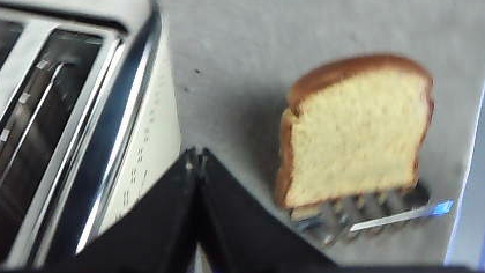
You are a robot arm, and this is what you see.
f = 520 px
**If this photo were cut into a left photo and a right photo, which one, right or left, would the toaster mostly be missing from?
[1] right [2] left**
1

**Suppose the image is mirrored across its horizontal midline. Is the toaster then left or right of centre?
[1] left [2] right**
1

